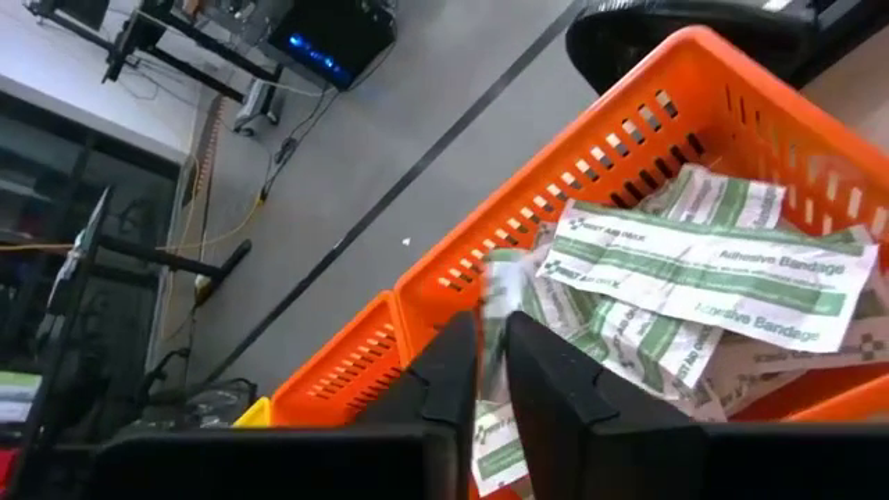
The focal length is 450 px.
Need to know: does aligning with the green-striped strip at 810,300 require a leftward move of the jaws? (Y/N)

N

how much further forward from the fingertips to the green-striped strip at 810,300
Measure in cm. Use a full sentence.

The fingertips would come level with the green-striped strip at 810,300 after a forward move of 0.8 centimetres.

